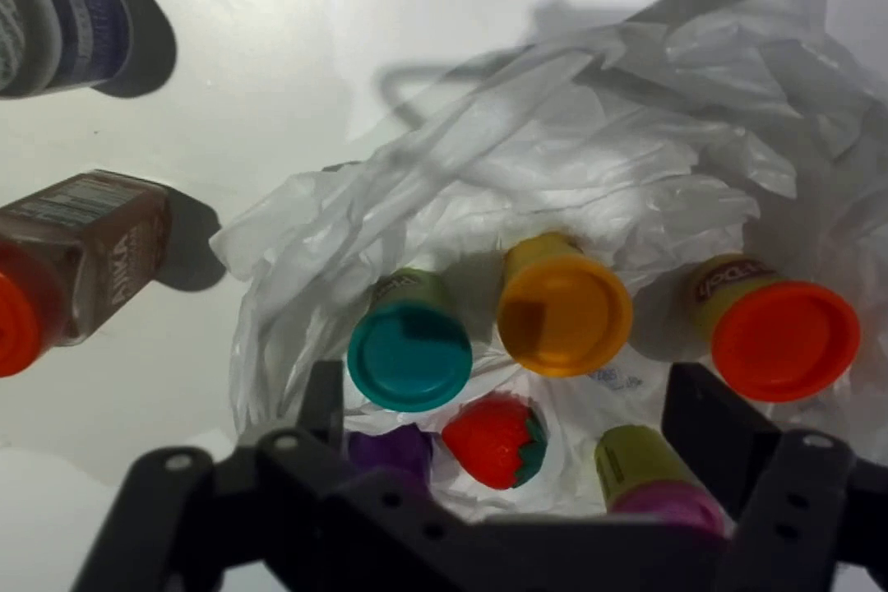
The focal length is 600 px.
Need the closer of the white bottle located at [85, 41] and the red toy strawberry to the camera. Answer in JSON.
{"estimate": "white bottle"}
Give the depth of the red-capped bottle located at [101, 246] relative to the camera. In inches, please. No need to be exact. Answer in JSON.
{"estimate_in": 9}
What distance separates the white plastic bag from the camera? In inches, please. No need to be exact. Answer in JSON.
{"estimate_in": 10}
